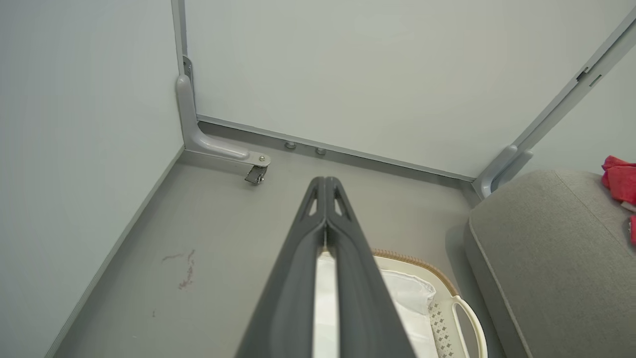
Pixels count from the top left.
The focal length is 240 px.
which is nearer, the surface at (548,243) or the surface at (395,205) the surface at (548,243)
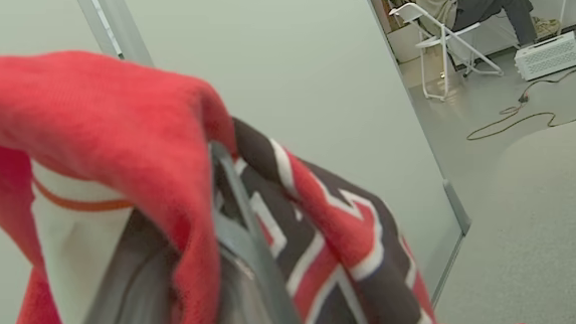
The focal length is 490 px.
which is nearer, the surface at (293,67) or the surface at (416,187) the surface at (293,67)
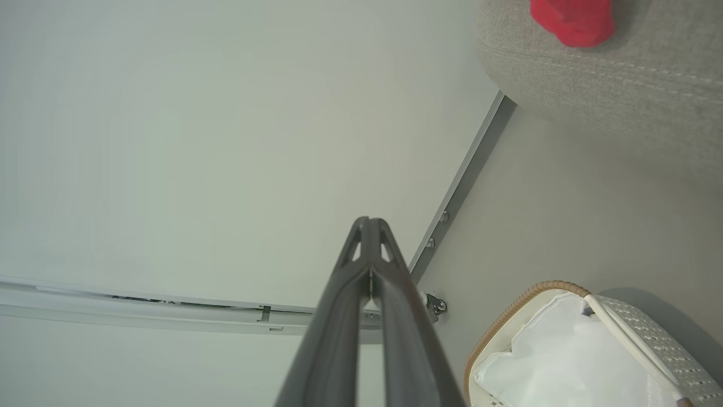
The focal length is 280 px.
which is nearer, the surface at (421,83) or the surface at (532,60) the surface at (532,60)
